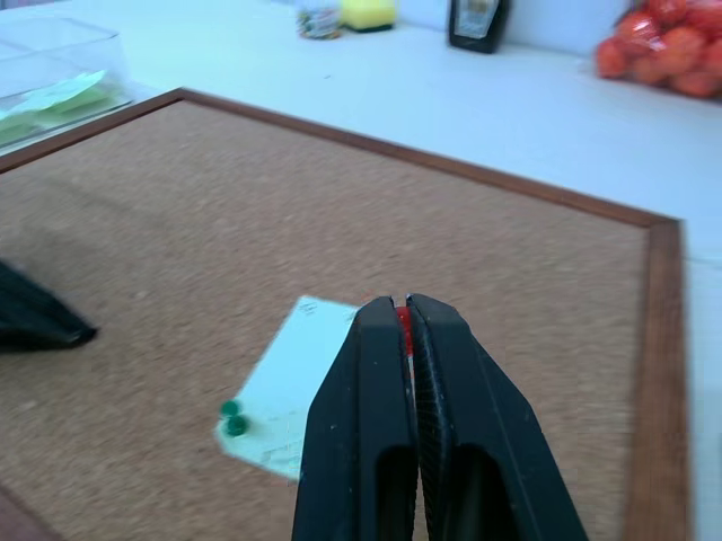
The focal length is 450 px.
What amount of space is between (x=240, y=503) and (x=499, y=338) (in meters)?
0.116

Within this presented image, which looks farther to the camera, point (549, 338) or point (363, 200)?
point (363, 200)

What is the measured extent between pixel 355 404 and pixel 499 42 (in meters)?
0.588

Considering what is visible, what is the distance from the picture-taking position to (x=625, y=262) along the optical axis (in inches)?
8.90

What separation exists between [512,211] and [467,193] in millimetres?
30

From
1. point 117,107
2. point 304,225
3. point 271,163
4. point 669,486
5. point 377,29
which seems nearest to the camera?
point 669,486

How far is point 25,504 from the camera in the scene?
0.424 feet

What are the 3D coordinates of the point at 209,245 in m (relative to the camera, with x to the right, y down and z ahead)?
(-0.075, -0.012, 0.225)

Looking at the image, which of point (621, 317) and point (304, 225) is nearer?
point (621, 317)

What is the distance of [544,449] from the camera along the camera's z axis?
0.060 meters

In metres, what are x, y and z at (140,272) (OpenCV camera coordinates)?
(-0.102, 0.001, 0.208)

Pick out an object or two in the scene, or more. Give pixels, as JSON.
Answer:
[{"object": "red pushpin", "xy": [404, 317]}]

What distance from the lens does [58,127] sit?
0.345 m

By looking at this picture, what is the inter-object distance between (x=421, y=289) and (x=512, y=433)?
0.145 meters

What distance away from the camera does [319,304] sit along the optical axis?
19.6 centimetres

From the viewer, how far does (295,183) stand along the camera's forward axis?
27.4 cm

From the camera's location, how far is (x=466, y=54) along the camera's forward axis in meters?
0.539

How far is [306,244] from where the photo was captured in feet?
0.749
